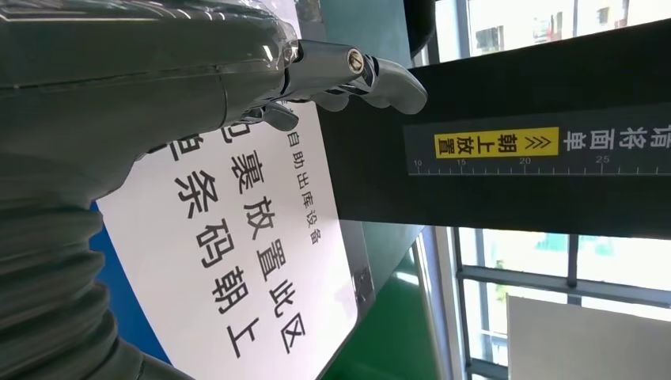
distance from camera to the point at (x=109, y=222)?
0.174 m
